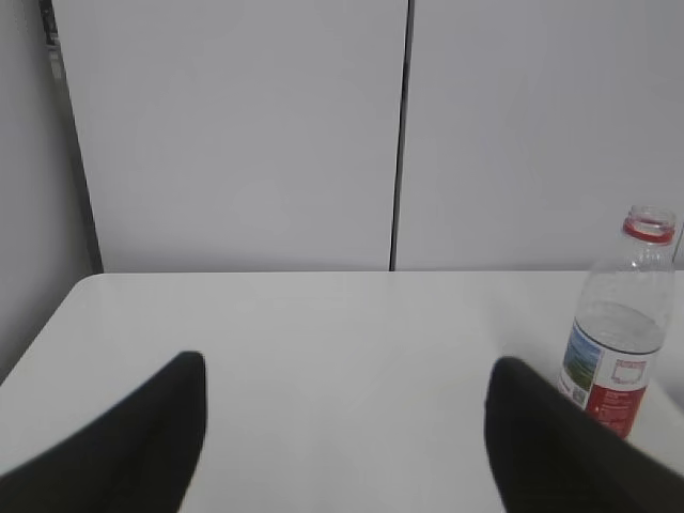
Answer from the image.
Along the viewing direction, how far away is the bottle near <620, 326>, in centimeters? Roughly 37.9 cm
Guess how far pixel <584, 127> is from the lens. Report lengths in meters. Roughly 0.641 m
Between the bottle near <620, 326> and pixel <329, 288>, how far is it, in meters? Roughly 0.357 m
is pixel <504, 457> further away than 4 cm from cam Yes
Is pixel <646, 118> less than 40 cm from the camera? No
